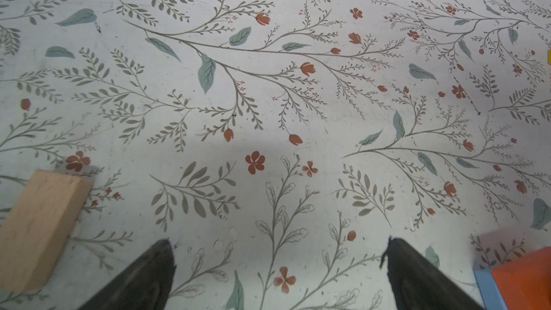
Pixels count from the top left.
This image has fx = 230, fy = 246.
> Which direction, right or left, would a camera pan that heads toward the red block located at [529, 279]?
Right
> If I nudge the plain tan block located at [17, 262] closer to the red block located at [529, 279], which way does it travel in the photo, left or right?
Right
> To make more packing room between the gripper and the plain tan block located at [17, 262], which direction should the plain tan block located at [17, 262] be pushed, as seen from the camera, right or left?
Left
